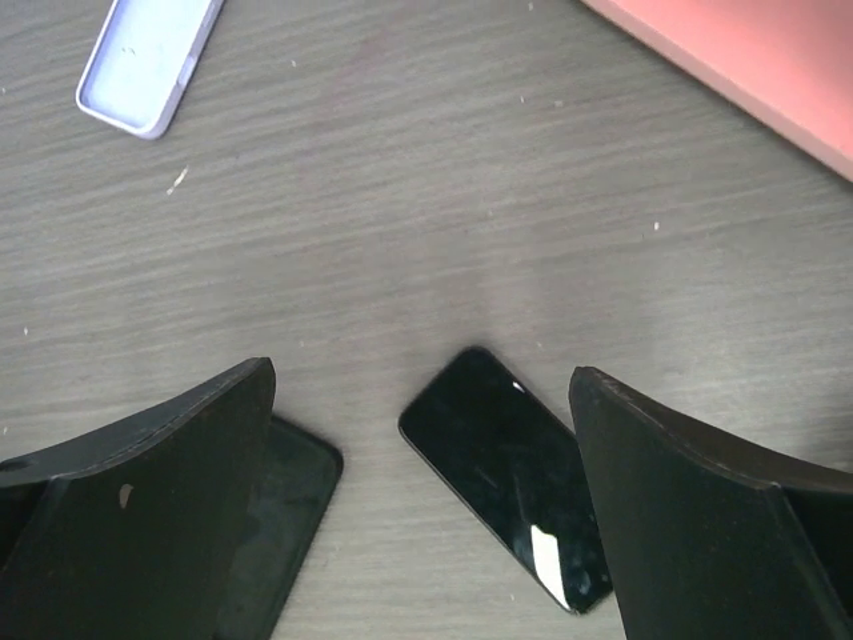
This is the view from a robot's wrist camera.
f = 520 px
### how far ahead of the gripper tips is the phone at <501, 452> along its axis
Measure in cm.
5

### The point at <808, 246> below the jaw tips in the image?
no

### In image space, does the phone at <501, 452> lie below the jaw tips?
yes

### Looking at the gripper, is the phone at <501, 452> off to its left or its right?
right

